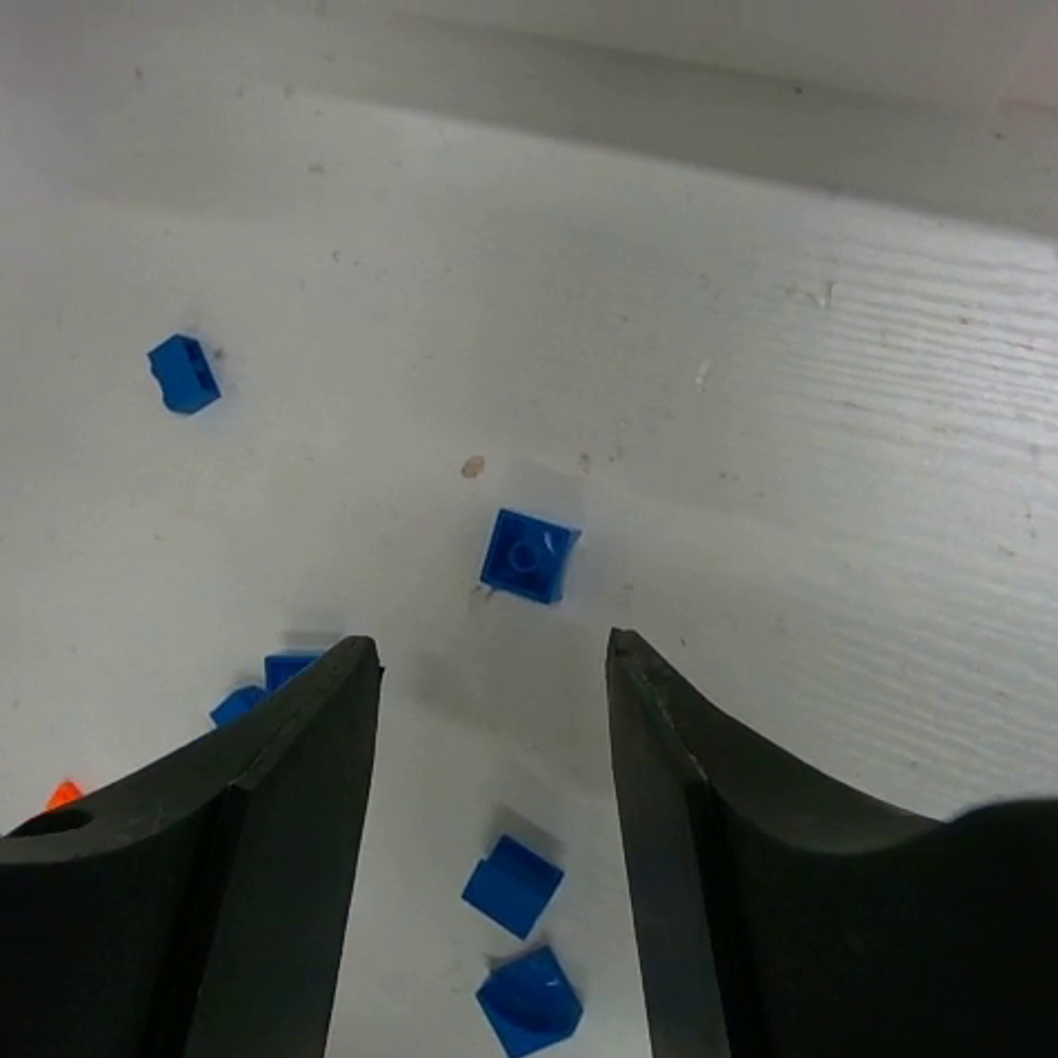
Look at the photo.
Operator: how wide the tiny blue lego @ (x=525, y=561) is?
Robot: I'd estimate 0.016 meters.
